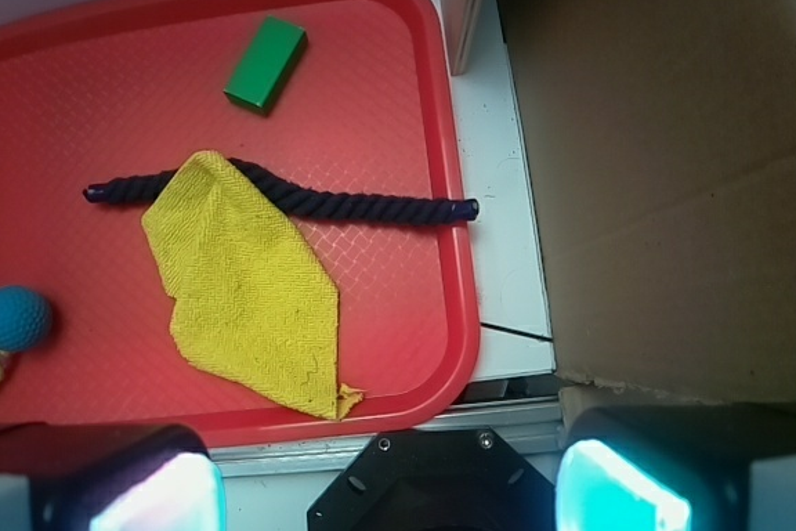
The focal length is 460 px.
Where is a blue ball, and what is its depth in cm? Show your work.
Position in the image: (14, 314)
Edges: (15, 286), (15, 350)
Span in the image = 350 − 286 = 64 px
Actual span ≈ 4.2 cm
Distance from the camera = focal length × actual span ÷ span in the image = 460 × 4.2 ÷ 64 = 30.2 cm
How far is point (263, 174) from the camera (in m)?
0.293
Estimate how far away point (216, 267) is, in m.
0.295
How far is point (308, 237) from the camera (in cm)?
30.0
